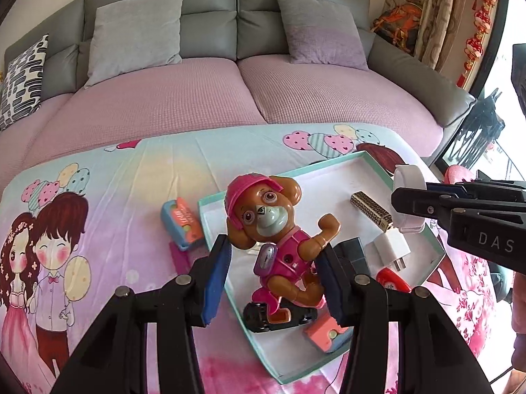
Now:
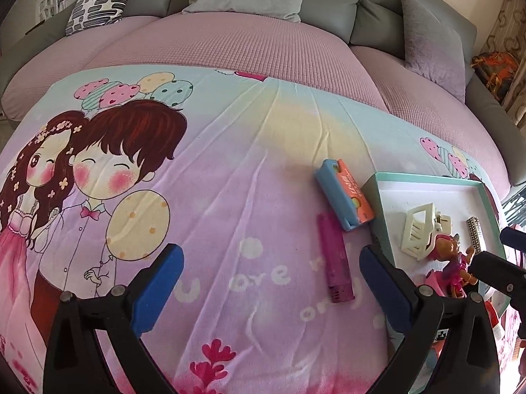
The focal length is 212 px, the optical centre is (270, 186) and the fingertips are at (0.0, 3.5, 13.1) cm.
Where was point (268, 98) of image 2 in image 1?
[136, 162]
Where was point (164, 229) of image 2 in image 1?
[89, 277]
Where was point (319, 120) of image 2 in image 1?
[172, 167]
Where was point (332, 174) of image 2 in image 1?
[167, 213]
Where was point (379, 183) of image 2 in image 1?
[202, 208]
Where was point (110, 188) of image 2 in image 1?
[59, 261]
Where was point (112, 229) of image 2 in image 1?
[66, 285]
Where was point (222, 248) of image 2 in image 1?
[117, 280]
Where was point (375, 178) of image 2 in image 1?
[199, 205]
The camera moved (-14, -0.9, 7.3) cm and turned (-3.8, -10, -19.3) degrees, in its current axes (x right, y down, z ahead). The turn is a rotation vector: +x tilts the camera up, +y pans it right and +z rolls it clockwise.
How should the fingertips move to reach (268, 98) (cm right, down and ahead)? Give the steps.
Same point in image 1: (136, 162)
Lens distortion: too large to triangulate
Estimated depth ≈ 26.2 cm
Right of the camera ≈ -0.3 cm
Down from the camera ≈ -11.6 cm
Offset = (right, down, depth) − fingertips = (-0.3, -11.6, 26.2) − (0.0, 3.5, 13.1) = (-0.3, -15.1, 13.1) cm
Between the fingers? no
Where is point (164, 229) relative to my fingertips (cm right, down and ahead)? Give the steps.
Same point in image 1: (89, 277)
Lens distortion: too large to triangulate
Estimated depth ≈ 15.3 cm
Right of the camera ≈ -8.6 cm
Down from the camera ≈ 3.5 cm
Offset = (right, down, depth) − fingertips = (-8.6, 3.5, 15.3) − (0.0, 3.5, 13.1) = (-8.6, 0.0, 2.2) cm
Between the fingers? no
